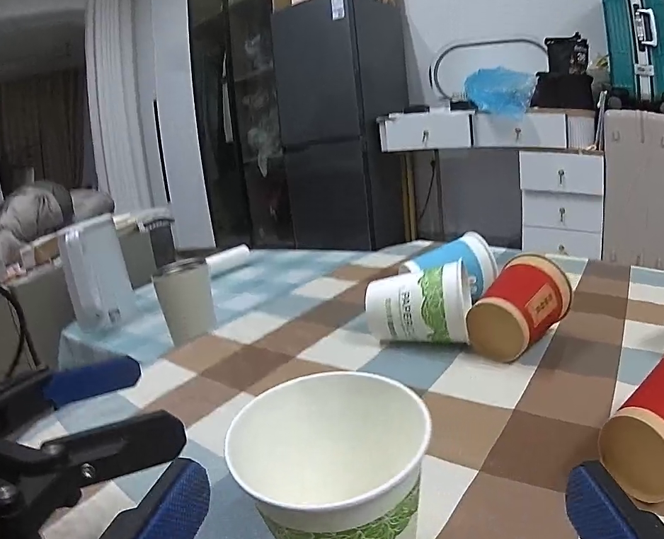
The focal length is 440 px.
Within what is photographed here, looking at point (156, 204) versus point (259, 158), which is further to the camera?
point (156, 204)

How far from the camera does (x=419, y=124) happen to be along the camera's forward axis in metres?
1.92

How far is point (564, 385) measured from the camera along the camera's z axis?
27.1 centimetres

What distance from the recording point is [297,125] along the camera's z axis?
7.796 ft

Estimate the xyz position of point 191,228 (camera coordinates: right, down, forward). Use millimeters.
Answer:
(-1218, -380, 3638)

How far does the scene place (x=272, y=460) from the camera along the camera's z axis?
154mm

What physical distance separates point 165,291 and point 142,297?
1.769 feet

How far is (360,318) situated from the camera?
44.4 cm

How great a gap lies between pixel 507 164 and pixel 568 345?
2065 millimetres

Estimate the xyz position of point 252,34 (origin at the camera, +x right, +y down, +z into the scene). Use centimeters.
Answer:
(-56.9, -159.9, 259.4)

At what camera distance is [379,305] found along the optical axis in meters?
0.36

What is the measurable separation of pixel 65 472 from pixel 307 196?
241.7cm

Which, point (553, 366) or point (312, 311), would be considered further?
point (312, 311)

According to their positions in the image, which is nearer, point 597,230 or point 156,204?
point 597,230

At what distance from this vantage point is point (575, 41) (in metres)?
1.42

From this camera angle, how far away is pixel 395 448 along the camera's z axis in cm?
15.2

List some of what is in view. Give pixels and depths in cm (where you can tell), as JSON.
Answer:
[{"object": "white-green cup", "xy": [421, 308], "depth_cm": 34.0}, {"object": "blue cup", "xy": [456, 257]}, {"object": "red cup", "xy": [520, 305], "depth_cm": 30.7}, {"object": "beige tumbler", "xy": [182, 298], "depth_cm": 62.5}]

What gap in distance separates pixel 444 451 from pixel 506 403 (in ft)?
0.21
